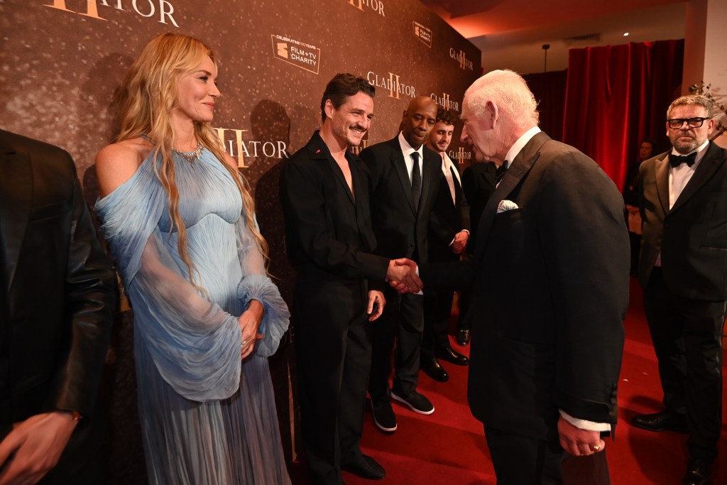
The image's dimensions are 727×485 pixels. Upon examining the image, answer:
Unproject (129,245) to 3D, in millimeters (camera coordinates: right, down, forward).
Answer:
(-727, 9, 1306)

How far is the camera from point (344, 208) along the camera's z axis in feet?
6.66

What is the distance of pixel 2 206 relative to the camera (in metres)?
0.88

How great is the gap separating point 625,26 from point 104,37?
8.26 m

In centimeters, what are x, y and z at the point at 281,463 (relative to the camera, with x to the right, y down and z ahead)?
(-34, 91, 172)

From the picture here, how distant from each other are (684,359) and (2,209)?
3340 mm

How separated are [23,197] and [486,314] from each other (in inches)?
50.0

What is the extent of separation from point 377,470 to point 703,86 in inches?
214

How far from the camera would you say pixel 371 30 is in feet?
10.5

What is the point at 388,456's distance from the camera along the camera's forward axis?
2.51 metres

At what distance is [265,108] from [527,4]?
4808 millimetres

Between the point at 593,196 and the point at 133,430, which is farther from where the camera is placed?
the point at 133,430

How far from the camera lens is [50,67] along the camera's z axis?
53.9 inches

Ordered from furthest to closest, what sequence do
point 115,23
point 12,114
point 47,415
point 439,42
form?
point 439,42, point 115,23, point 12,114, point 47,415

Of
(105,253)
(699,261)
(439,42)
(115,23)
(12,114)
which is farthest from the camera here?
(439,42)

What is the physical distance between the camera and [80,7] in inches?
56.4

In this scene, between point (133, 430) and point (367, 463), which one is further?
point (367, 463)

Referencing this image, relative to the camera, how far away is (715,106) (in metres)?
4.58

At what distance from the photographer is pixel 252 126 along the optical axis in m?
2.17

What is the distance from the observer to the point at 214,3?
6.23 ft

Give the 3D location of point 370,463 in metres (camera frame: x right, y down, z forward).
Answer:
(0.04, 1.21, 2.31)

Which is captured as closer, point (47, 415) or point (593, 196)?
point (47, 415)

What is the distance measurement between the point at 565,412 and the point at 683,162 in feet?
6.95
